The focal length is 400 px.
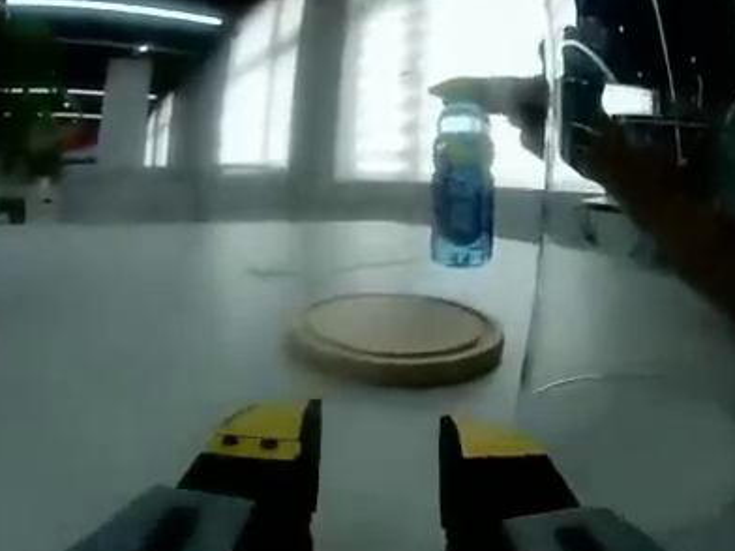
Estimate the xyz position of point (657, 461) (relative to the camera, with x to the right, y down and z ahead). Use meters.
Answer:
(0.143, 0.100, 0.145)

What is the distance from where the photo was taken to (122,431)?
0.539ft

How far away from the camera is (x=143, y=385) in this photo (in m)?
0.215

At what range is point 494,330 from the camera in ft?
1.027

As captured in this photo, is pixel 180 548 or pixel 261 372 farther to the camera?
pixel 261 372

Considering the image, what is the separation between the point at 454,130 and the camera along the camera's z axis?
1.286 feet

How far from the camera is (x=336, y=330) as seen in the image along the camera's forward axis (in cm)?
30.2

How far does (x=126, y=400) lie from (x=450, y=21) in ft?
6.565

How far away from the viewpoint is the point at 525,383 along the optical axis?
0.826 ft

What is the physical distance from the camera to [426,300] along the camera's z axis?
1.278 feet

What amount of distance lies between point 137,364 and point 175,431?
92 mm

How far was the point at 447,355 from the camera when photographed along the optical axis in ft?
0.860

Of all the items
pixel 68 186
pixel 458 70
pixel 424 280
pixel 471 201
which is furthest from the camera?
pixel 458 70

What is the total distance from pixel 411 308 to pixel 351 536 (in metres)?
0.256

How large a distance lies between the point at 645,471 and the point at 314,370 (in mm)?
214

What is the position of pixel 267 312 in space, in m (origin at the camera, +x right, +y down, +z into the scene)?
(-0.101, 0.038, 0.392)

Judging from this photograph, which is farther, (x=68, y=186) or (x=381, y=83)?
(x=381, y=83)

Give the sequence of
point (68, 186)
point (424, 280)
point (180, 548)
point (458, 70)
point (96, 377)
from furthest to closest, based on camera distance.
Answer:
1. point (458, 70)
2. point (68, 186)
3. point (424, 280)
4. point (96, 377)
5. point (180, 548)

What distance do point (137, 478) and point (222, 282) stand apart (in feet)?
1.260

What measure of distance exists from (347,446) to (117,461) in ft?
0.369

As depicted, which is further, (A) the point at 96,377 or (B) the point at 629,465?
(A) the point at 96,377

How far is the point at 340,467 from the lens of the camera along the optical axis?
0.546 feet

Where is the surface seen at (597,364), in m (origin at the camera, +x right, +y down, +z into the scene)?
(0.181, 0.075, 0.274)
